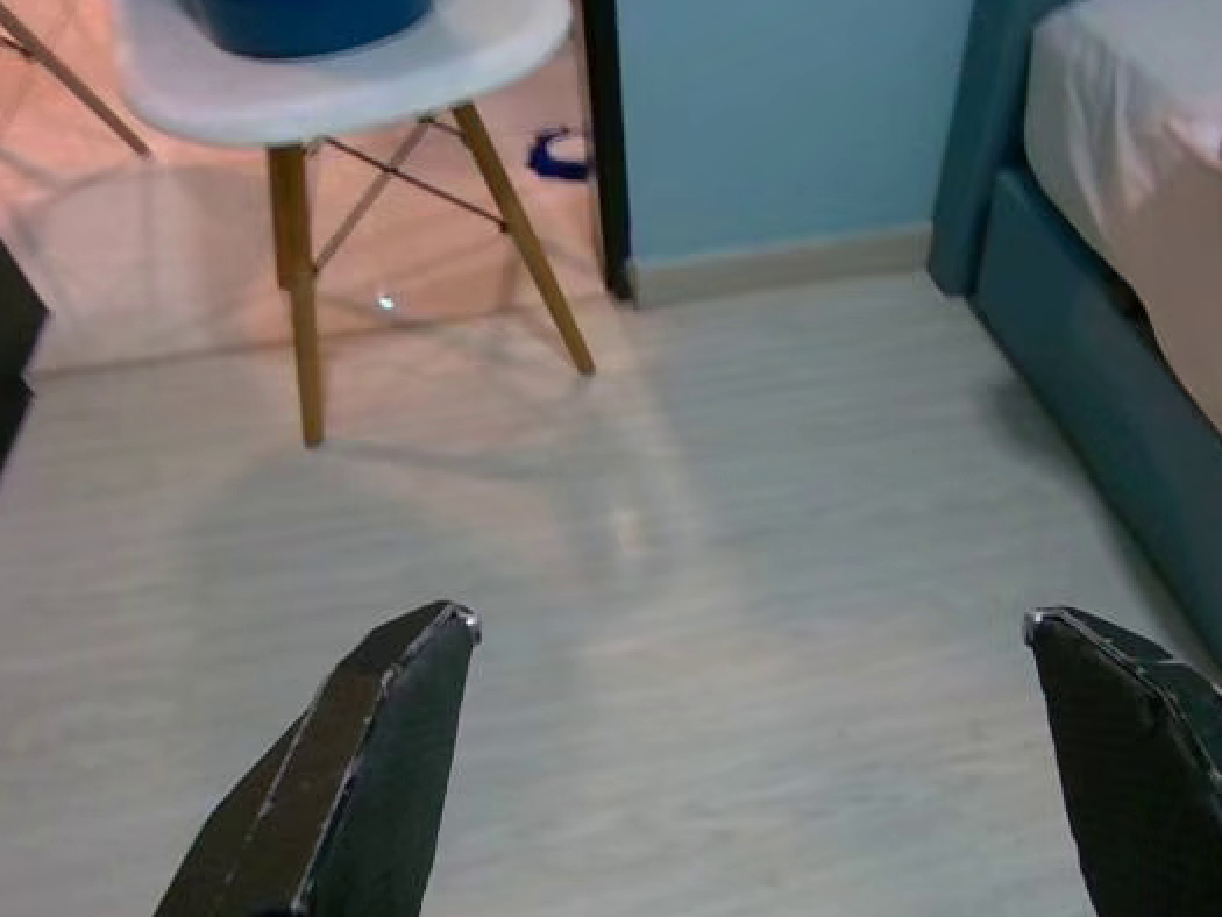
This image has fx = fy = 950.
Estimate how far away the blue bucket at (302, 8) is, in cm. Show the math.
Real size ≈ 20.3 cm
Opposite edges: (203, 8), (429, 8)
Apparent size = 429 - 203 = 226 px
Depth = focal length · real size / apparent size = 950 · 20.3 / 226 = 85.3 cm
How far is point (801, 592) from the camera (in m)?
0.977
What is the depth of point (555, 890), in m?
0.804
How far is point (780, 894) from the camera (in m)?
0.800
